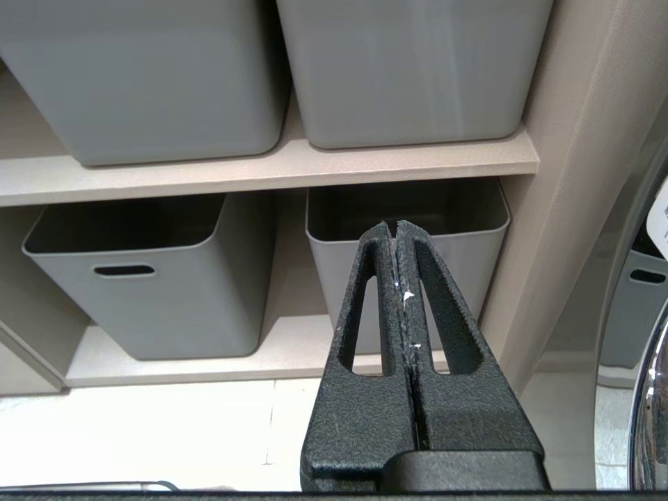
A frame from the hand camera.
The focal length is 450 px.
**Question:** Using depth, how far is the surface at x=665, y=123 from the surface at x=591, y=166?
**Answer:** approx. 12.4 centimetres

**Question:** Is the camera more than 97 centimetres away from the surface at x=248, y=460?
**Answer:** no

**Question:** With the grey plastic baskets @ x=153, y=278 as zero, what's the depth of the surface at x=154, y=333?
**Answer:** approx. 11.4 centimetres

**Question:** At what distance from the camera does the surface at x=614, y=174 appear?
**Answer:** approx. 38.1 centimetres

**Question:** In this picture, how far from the camera is the surface at x=665, y=123?
**Answer:** approx. 25.8 centimetres

**Question:** distance from camera to the surface at x=591, y=166?
**Answer:** approx. 38.0 centimetres

